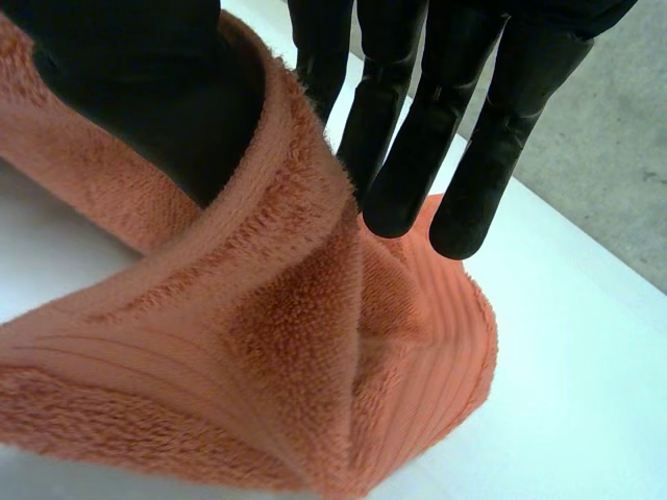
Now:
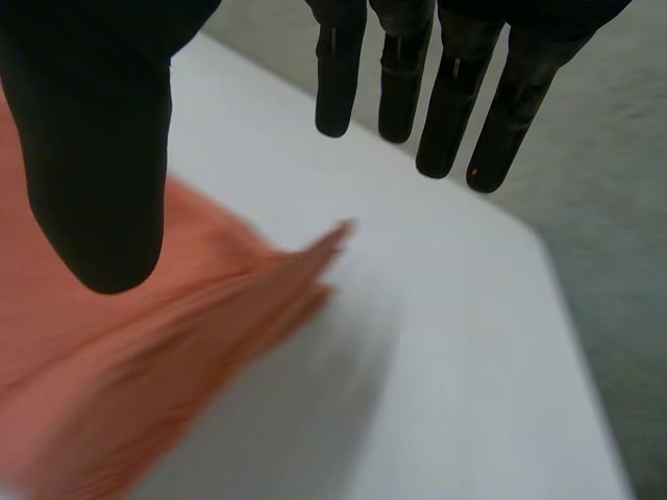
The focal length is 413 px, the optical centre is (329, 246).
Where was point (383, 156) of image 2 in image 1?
[557, 230]
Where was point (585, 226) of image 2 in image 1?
out of view
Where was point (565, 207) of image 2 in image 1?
out of view
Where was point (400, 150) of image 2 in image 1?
[572, 222]
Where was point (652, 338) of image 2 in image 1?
out of view
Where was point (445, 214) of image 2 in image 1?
[632, 313]
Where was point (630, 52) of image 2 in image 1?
out of view
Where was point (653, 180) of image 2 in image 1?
out of view
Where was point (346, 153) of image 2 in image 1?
[521, 224]
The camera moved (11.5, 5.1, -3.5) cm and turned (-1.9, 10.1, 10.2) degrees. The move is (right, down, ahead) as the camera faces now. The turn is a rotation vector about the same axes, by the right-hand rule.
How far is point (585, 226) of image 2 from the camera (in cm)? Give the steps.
Match in image 1: out of view, so can't triangulate
Depth ≈ 65.7 cm
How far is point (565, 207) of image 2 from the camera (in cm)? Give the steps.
Match in image 1: out of view, so can't triangulate
Depth ≈ 65.3 cm
